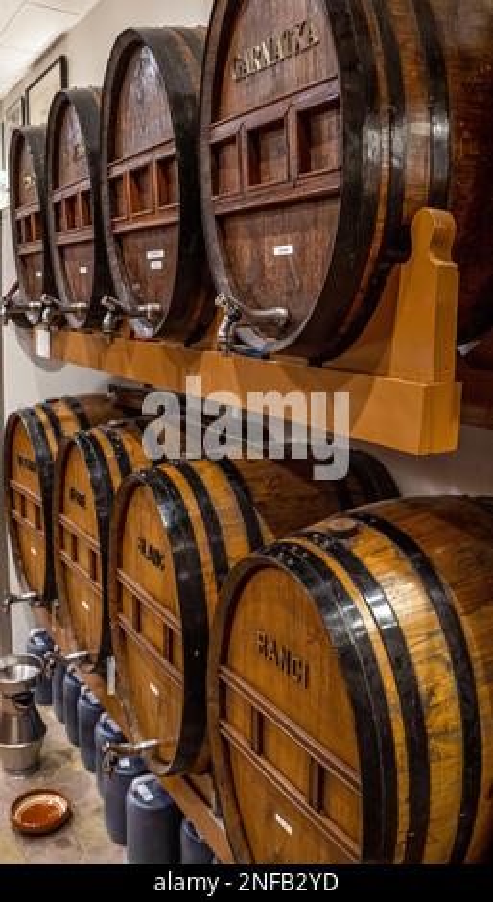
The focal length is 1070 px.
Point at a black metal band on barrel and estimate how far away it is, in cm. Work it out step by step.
Position in the image: (459, 678)
Edge pixels: (394, 524), (463, 858)
Size in the image = sqrt((463 - 394)**2 + (858 - 524)**2) = 341 px
True size ~ 65.2 cm
Distance = focal length * true size / size in the image = 1070 * 65.2 / 341 = 204.6 cm
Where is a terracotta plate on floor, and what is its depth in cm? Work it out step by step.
Position in the image: (39, 812)
Edge pixels: (10, 818), (70, 807)
Size in the image = sqrt((70 - 10)**2 + (818 - 807)**2) = 61 px
True size ~ 24.7 cm
Distance = focal length * true size / size in the image = 1070 * 24.7 / 61 = 433.3 cm
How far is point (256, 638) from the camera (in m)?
2.44
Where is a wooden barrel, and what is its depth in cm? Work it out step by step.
Position in the image: (190, 578)
Edge pixels: (129, 720), (256, 463)
Size in the image = sqrt((256 - 129)**2 + (720 - 463)**2) = 287 px
True size ~ 76.1 cm
Distance = focal length * true size / size in the image = 1070 * 76.1 / 287 = 283.7 cm
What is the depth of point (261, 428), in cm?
339.0
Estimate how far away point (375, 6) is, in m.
1.89
